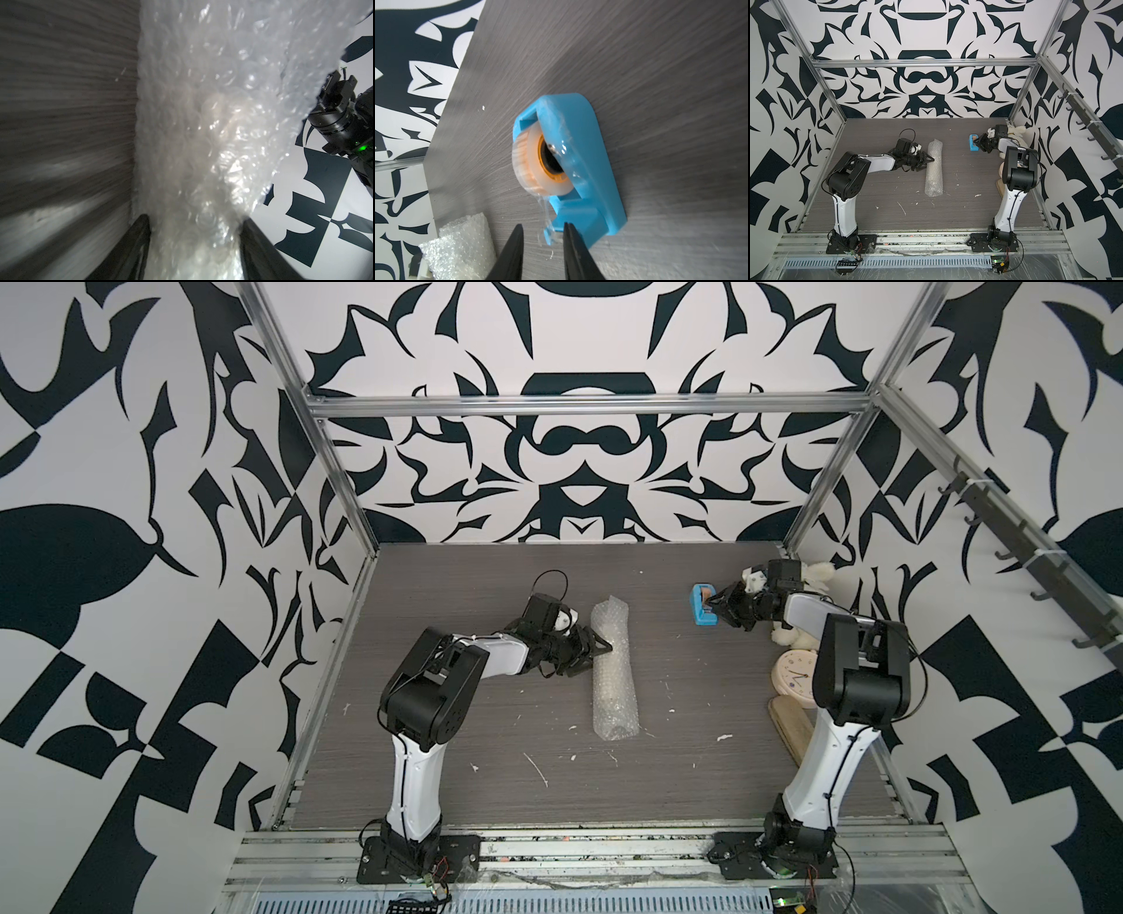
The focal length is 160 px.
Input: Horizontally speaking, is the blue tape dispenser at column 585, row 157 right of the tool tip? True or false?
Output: true
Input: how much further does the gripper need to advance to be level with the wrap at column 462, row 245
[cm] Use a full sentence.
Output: Along the tool axis, the wrap at column 462, row 245 sits beyond the tool tip by 7.8cm.
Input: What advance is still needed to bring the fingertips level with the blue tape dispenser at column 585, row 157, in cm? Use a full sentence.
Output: Projected onto the approach axis, the distance from the fingertips to the blue tape dispenser at column 585, row 157 comes to 2.3cm.
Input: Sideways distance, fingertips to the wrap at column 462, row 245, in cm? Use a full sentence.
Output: Laterally, the wrap at column 462, row 245 lies away from the gripper tips by 12.7cm left.
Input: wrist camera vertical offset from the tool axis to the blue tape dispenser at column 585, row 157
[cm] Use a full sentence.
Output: In the gripper's frame, the blue tape dispenser at column 585, row 157's up/down displacement from the approach line is 3.4cm up.
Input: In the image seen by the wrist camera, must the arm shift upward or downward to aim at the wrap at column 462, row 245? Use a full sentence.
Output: To line up on the wrap at column 462, row 245, the camera view shows the gripper should go down.
